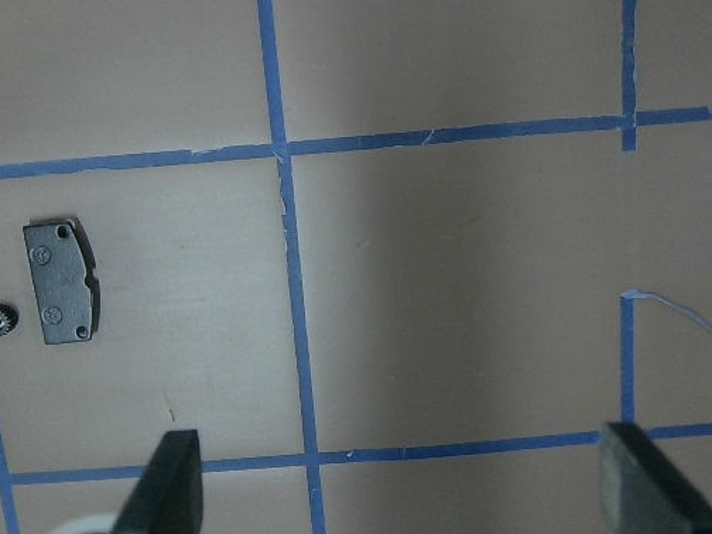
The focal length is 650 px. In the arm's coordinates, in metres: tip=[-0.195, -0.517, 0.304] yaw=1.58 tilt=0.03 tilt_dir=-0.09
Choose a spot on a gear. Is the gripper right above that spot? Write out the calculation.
Gear: pixel (3, 317)
Going straight down, the gripper lands at: (365, 225)
Gap right in the image: about -0.264 m
Gap up in the image: about -0.061 m
Image right, in the arm's axes = (cos(yaw), sin(yaw)) = (cos(1.58), sin(1.58)) = (-0.009, 1.000)
Image up, in the arm's axes = (-sin(yaw), cos(yaw)) = (-1.000, -0.009)
Move = gap right * image right + gap up * image up = -0.264 * (-0.009, 1.000) + (-0.061) * (-1.000, -0.009) = (0.063, -0.263) m
Target = tip + move = (-0.195, -0.517) + (0.063, -0.263) = (-0.132, -0.780) m
Distance to move = sqrt(0.063^2 + (-0.263)^2) = 0.270 m
Lined up (within 0.02 m)? 0.270 >= 0.02, so no
